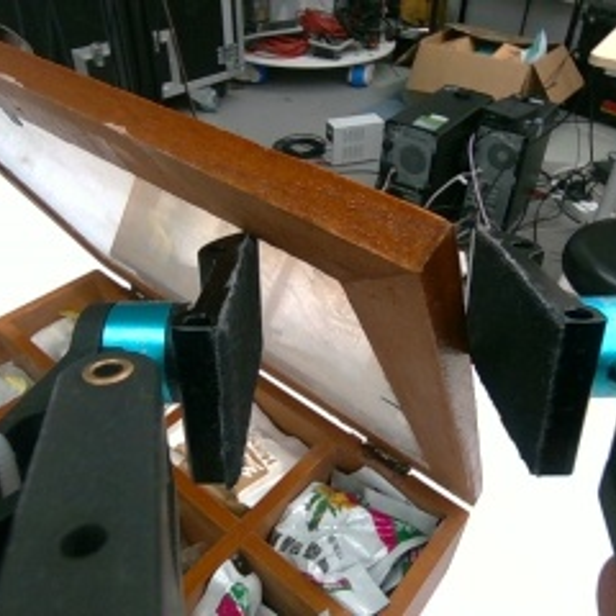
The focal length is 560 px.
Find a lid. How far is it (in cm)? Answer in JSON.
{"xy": [350, 281], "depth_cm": 10.2}
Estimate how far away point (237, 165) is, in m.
0.11
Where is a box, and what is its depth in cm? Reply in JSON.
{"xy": [455, 60], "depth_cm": 230.6}
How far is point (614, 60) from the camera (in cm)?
104.3
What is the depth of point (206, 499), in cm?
22.6
